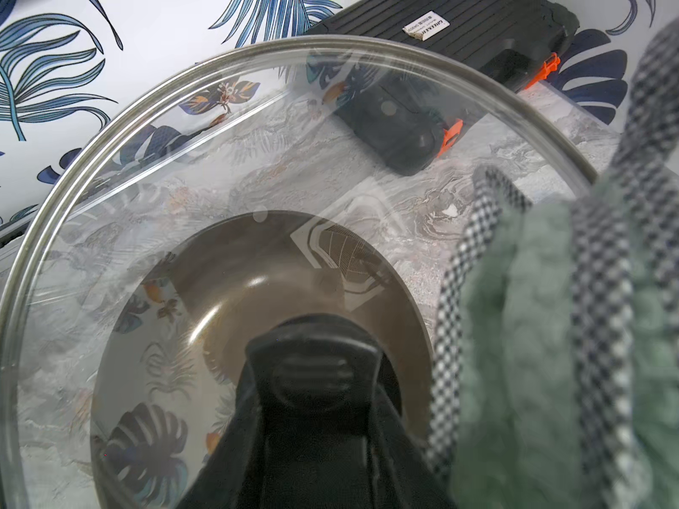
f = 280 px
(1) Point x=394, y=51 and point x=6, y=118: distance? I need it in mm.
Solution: They're about 443 millimeters apart.
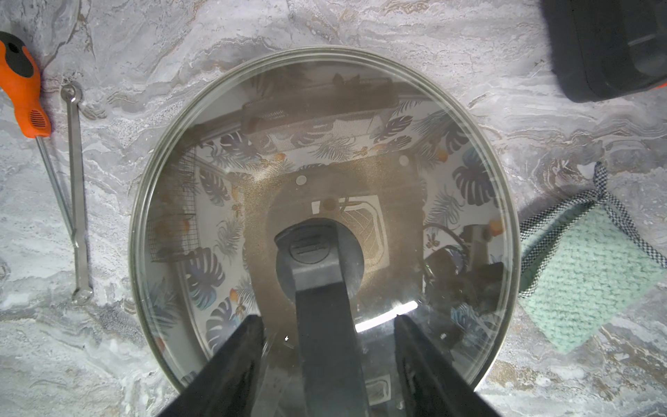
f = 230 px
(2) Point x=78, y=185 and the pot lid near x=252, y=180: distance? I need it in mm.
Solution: They're about 218 millimeters apart.
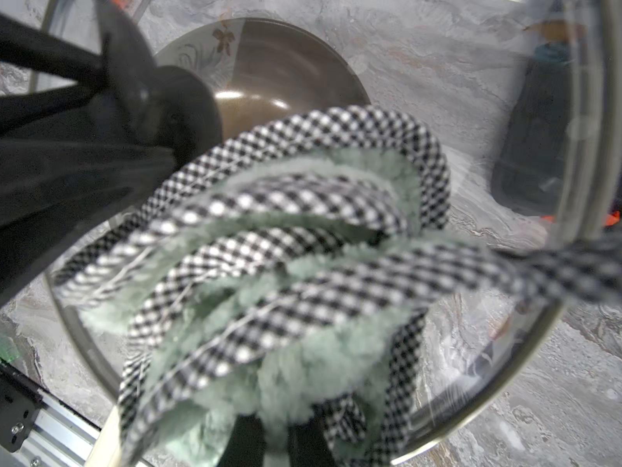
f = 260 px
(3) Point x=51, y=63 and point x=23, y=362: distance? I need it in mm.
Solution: They're about 471 millimeters apart.
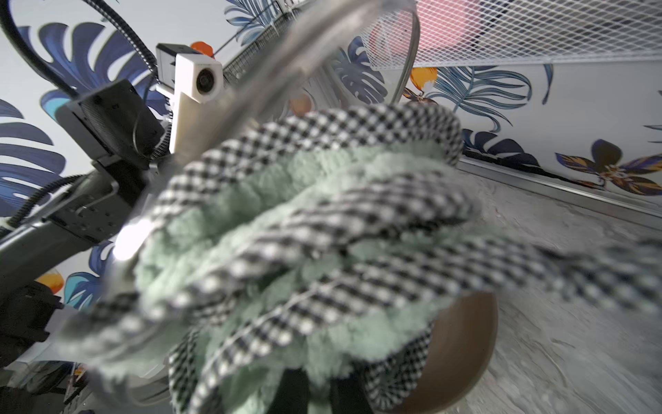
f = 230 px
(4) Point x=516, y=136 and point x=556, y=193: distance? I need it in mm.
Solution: They're about 126 millimeters apart.
